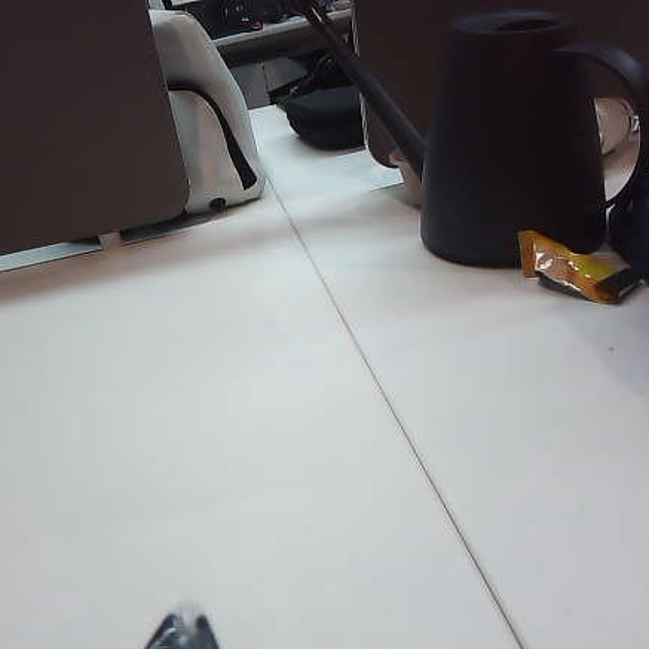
Prompt: With a gradient filter shading the lower part of the frame, which of the black kettle or the wrapper receives heavier shading? Return JSON.
Response: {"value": "the wrapper"}

Prompt: Should someone behind the camera, looking the same way, grab the wrapper with their left or right hand if they want to reach across their body? Return JSON.
Response: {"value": "left"}

